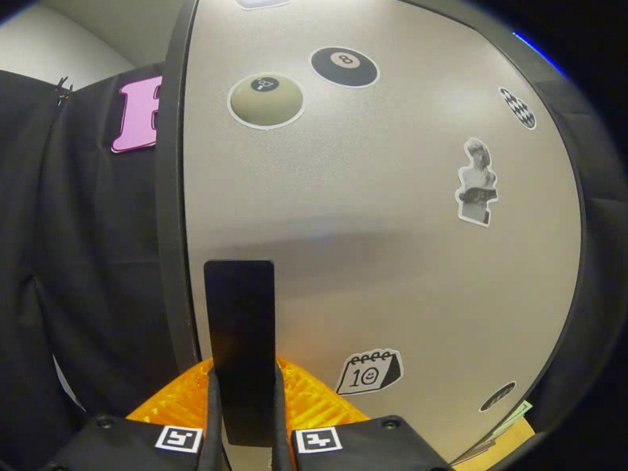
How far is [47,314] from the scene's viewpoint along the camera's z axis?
41.4 cm

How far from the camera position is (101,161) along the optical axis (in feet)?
1.74

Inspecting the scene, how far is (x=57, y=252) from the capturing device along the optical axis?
455mm

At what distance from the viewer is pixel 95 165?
1.716ft
